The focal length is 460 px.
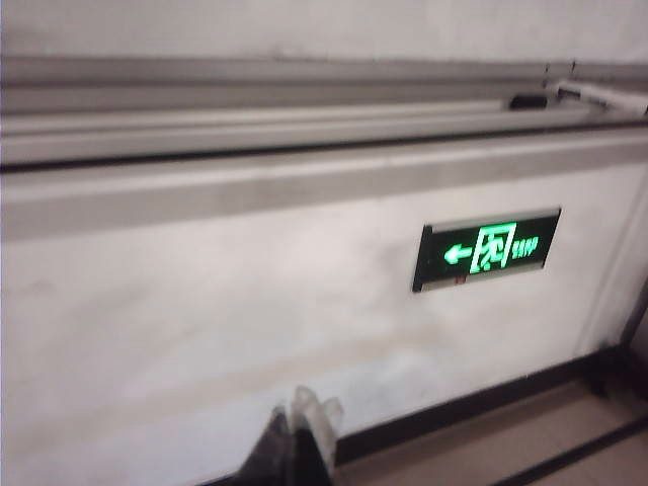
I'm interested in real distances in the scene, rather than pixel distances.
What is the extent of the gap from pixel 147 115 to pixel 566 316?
1.252 meters

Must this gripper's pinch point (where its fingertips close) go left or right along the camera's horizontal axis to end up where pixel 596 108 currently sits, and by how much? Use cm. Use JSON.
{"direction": "right", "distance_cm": 26.6}

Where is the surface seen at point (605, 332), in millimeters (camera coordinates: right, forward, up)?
(844, 1414, -269)

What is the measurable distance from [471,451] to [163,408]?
0.829 metres

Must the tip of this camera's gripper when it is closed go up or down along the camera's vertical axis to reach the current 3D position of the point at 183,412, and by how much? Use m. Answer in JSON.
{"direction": "down", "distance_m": 0.227}

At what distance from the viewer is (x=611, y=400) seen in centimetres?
136.9

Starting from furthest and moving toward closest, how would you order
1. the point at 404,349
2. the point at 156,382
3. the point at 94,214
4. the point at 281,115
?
the point at 404,349, the point at 156,382, the point at 94,214, the point at 281,115

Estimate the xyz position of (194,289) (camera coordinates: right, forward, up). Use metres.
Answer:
(-0.217, 0.729, -0.070)

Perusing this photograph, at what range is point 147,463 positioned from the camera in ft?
2.904

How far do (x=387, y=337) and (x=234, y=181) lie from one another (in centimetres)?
51.1

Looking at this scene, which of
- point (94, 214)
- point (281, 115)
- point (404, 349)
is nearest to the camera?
point (281, 115)

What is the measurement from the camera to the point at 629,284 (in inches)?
51.47

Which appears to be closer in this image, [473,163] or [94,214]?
[94,214]

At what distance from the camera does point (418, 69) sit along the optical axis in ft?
1.343

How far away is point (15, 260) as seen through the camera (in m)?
0.596

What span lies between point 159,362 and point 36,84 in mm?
567

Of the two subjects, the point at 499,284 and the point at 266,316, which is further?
the point at 499,284

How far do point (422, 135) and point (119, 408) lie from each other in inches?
28.16

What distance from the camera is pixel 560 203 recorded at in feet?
3.281

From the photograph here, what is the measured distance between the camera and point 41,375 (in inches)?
27.38

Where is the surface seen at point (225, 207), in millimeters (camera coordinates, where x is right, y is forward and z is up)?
(-157, 680, 57)

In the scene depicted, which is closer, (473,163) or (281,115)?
(281,115)

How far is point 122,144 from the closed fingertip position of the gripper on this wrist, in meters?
0.187

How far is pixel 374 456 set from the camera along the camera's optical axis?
1217 millimetres

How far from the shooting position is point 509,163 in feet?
2.879

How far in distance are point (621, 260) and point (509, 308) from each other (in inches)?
14.30

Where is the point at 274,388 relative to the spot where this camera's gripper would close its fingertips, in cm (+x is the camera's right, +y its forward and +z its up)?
(-9.4, 70.6, -20.4)
